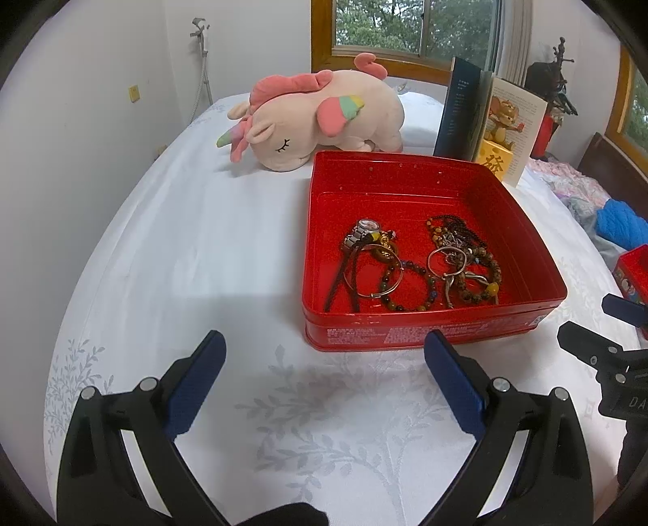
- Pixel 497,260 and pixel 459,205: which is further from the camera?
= pixel 459,205
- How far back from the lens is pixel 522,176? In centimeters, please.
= 41.8
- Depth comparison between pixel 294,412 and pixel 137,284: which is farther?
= pixel 137,284
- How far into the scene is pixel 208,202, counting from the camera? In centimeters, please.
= 33.9
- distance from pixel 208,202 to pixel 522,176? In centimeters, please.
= 65.3
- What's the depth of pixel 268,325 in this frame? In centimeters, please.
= 21.8
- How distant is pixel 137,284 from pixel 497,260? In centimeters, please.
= 45.4
